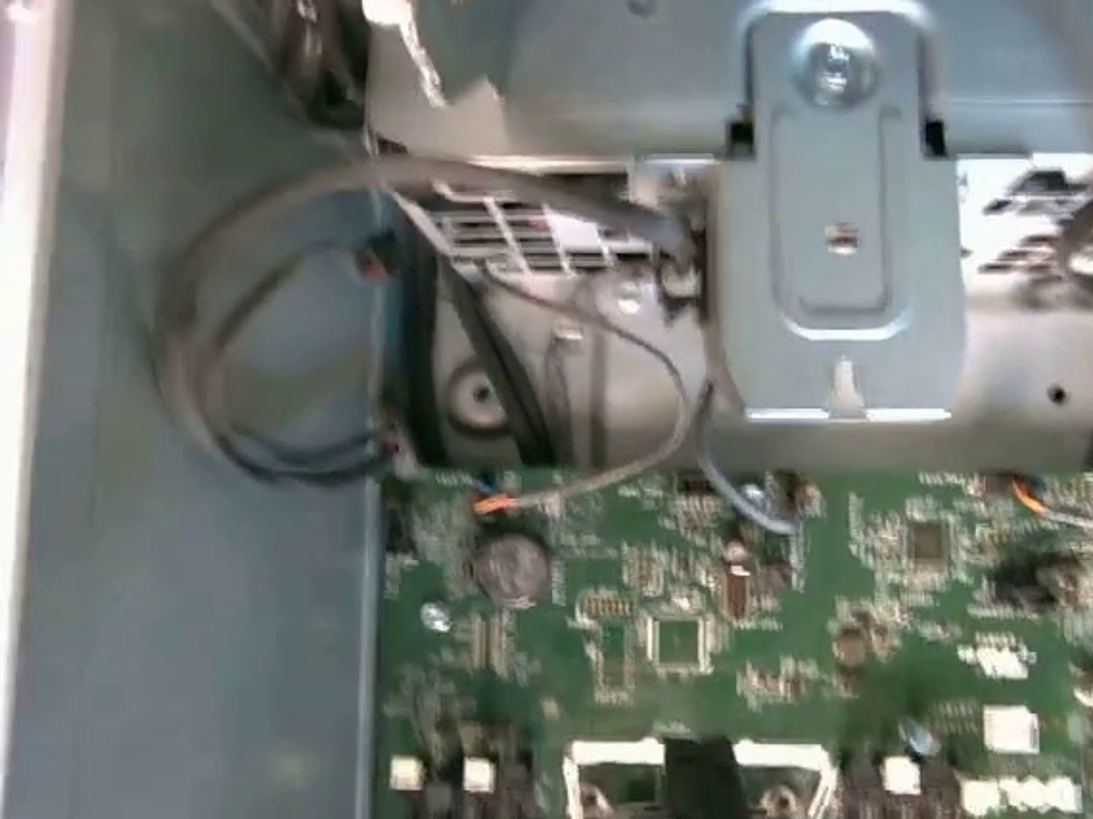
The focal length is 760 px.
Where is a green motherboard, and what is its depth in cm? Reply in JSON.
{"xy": [930, 622], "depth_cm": 22.2}
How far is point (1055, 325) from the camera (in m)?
0.241
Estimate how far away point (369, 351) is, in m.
0.210
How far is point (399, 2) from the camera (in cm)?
9.8
